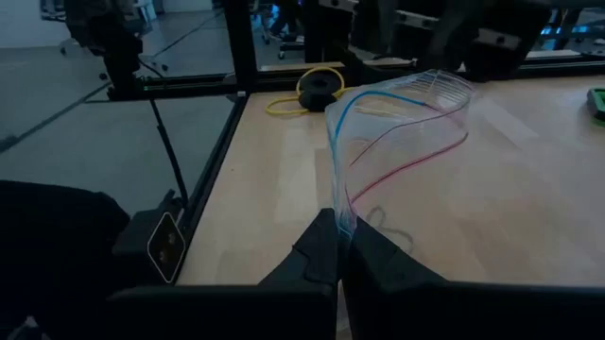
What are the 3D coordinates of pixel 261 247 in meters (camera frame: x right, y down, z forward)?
(-0.039, 0.068, 0.273)

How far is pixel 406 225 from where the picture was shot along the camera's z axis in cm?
28.6

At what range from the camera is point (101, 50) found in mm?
550

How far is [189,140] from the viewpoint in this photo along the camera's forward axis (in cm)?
191.1

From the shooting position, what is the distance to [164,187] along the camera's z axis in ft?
5.04

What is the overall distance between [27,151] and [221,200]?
2334 millimetres

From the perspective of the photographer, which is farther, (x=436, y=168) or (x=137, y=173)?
(x=137, y=173)

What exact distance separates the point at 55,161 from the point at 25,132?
643mm

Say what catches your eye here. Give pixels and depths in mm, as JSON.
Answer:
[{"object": "black disc", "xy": [317, 90], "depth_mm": 494}]

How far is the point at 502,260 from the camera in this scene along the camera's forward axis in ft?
0.81

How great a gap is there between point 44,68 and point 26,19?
2.274 feet

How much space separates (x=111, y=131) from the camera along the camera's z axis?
2109mm

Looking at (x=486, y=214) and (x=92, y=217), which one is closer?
(x=486, y=214)

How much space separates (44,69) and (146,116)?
7.830 feet

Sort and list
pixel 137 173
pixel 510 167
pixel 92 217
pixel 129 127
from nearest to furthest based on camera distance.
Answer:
1. pixel 510 167
2. pixel 92 217
3. pixel 137 173
4. pixel 129 127

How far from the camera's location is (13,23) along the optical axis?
3663 mm

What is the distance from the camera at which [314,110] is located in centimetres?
50.7

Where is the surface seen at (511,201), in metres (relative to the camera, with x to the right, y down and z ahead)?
(0.206, 0.030, 0.303)
